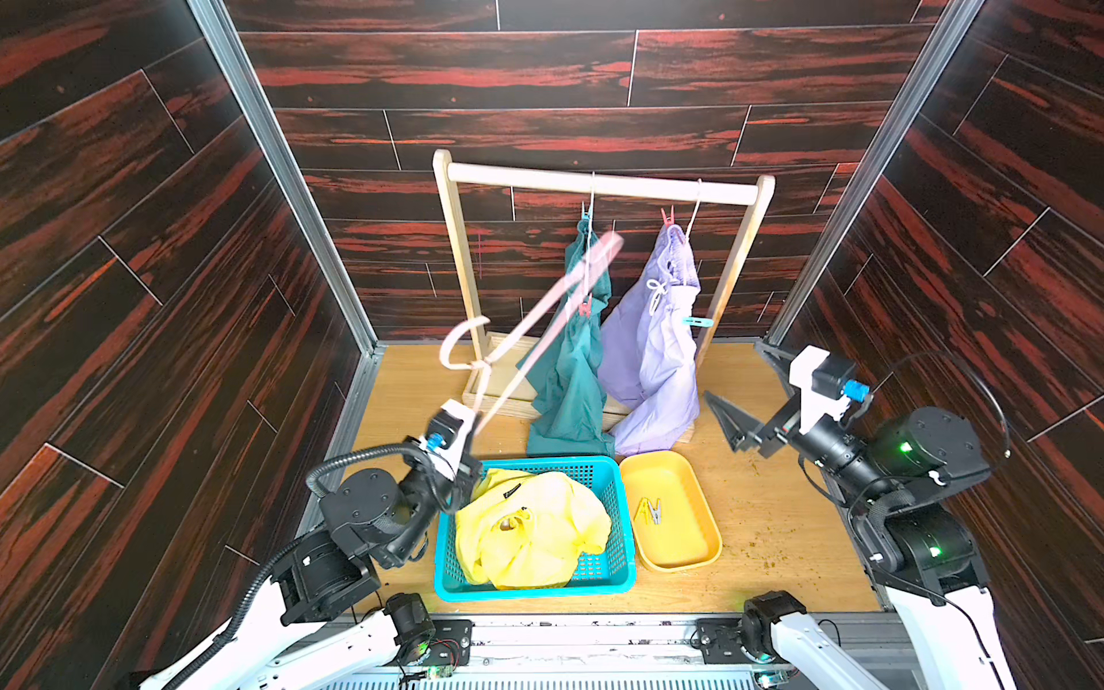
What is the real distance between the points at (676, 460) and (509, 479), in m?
0.368
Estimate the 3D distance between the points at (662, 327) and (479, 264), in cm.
51.5
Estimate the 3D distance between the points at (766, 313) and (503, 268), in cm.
73.8
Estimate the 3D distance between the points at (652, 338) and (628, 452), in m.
0.304
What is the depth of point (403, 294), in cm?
112.9
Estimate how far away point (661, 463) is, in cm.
91.3
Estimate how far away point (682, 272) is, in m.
0.844
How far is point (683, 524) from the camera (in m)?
0.882
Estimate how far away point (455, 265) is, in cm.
84.7
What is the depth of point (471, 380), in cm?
106.8
